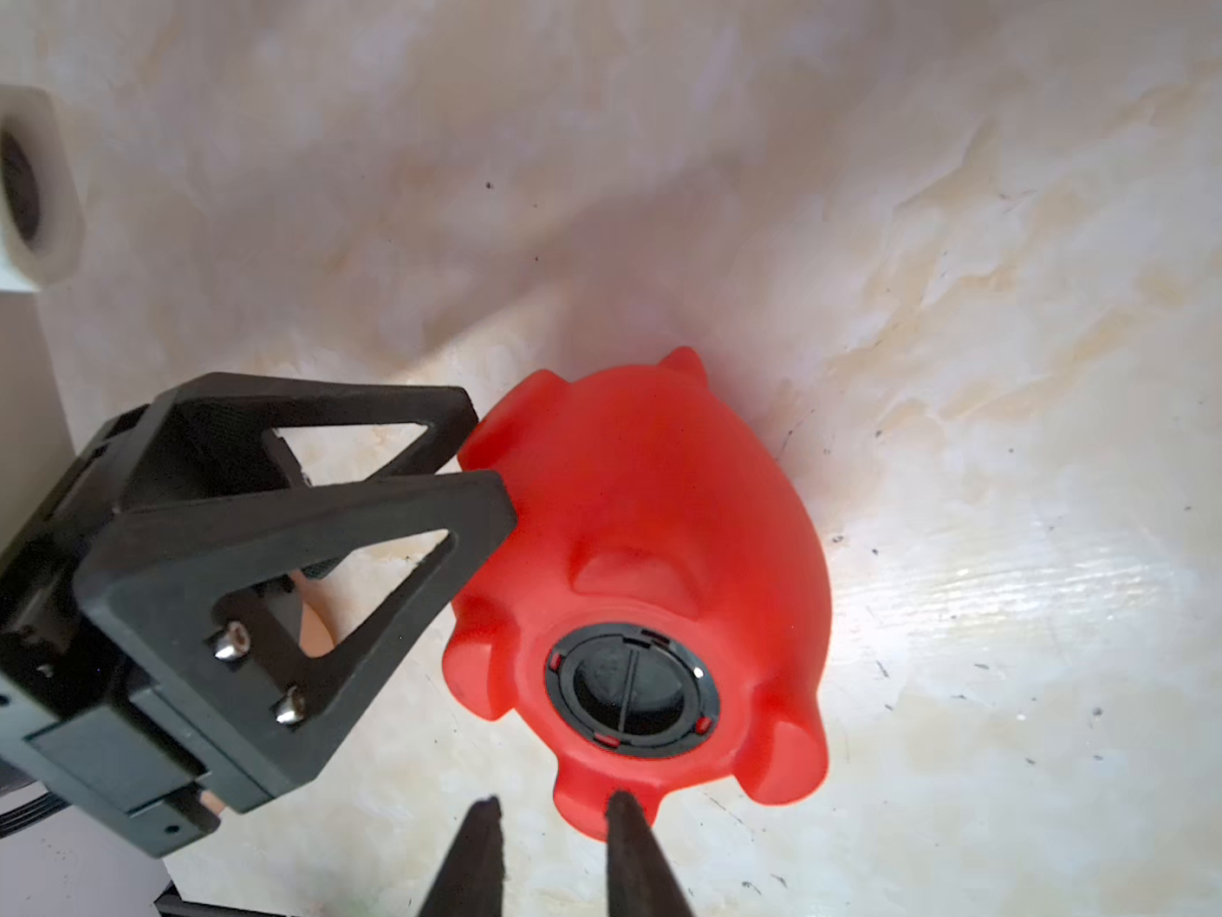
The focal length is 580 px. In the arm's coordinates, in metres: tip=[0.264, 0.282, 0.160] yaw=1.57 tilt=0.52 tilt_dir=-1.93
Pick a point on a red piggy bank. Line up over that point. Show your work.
Red piggy bank: pixel (645, 619)
Going straight down, the gripper lands at: (661, 665)
Gap right in the image ≈ -0.003 m
Gap up in the image ≈ 0.014 m
Image right, in the arm's axes = (cos(yaw), sin(yaw)) = (cos(1.57), sin(1.57)) = (0.001, 1.000)
Image up, in the arm's axes = (-sin(yaw), cos(yaw)) = (-1.000, 0.001)
Move = gap right · image right + gap up · image up = -0.003 · (0.001, 1.000) + 0.014 · (-1.000, 0.001) = (-0.014, -0.003) m
Target = tip + move = (0.264, 0.282) + (-0.014, -0.003) = (0.250, 0.279) m
Length of the move = √((-0.014)² + (-0.003)²) = 0.014 m
Lined up before the move (within 0.02 m)? 0.014 < 0.02, so yes
